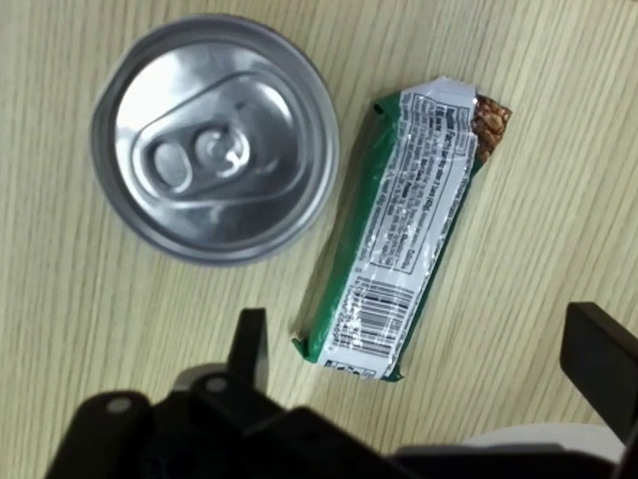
1. narrower than 3 centimeters, the silver Diet Coke can? Answer yes or no.
no
2. Distance of the silver Diet Coke can from the lens? Answer in a sentence.
From the look of it, the silver Diet Coke can is 11.8 centimeters from the camera.
